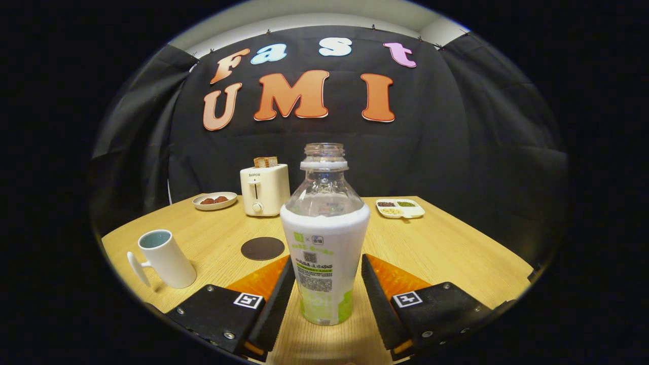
Input: For the surface at [211, 173] and the bottle at [324, 243], how much farther from the camera is the first, in mm? Digits only.
Output: 639
Input: Is the white divided dish at [400, 208] nearer than 800 millimetres to the camera or not?
Output: yes
Input: What's the distance to the small plate at [215, 200] from the camera position, in mm? Digits only.
Output: 534
Input: The white toaster at [264, 190] or the wooden table at [456, 253], which one's closer?
Output: wooden table
Input: What's the z-distance of the dark round coaster at [262, 248] from the camera, in mm? Digits only.
Output: 299
Input: How far does the camera sit from the surface at [403, 153], in mm? Digits only.
Output: 662
